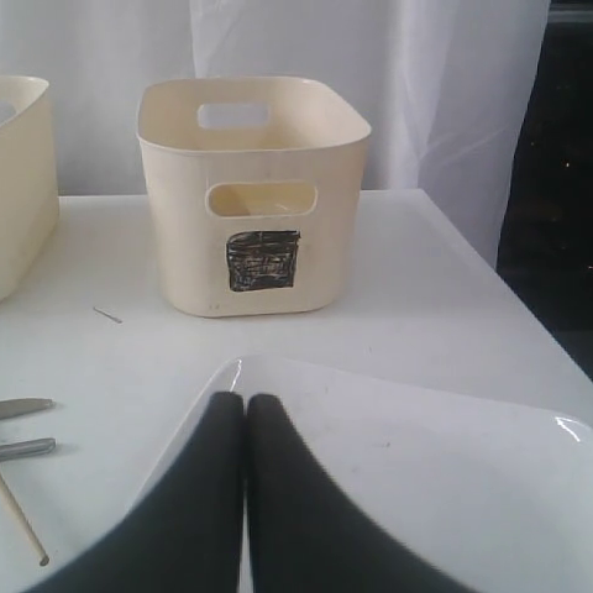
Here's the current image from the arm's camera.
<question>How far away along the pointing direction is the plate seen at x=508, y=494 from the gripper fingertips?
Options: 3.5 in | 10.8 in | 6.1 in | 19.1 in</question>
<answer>6.1 in</answer>
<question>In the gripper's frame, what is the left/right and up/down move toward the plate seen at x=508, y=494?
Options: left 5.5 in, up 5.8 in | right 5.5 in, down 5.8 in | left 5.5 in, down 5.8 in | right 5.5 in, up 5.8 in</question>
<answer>right 5.5 in, down 5.8 in</answer>
